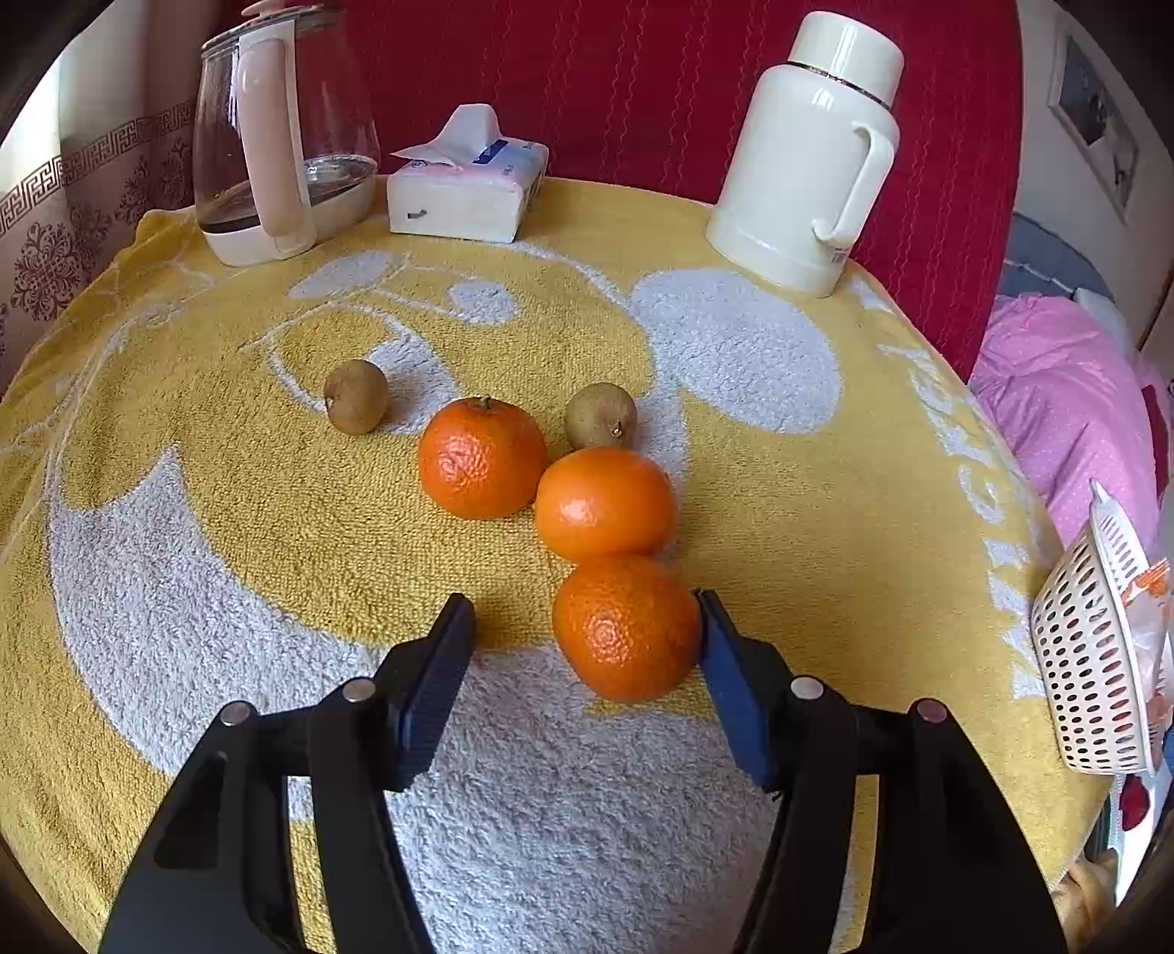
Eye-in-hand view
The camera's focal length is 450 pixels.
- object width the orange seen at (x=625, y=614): 3.2cm
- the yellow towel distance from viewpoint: 11.4cm
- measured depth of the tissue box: 23.9cm
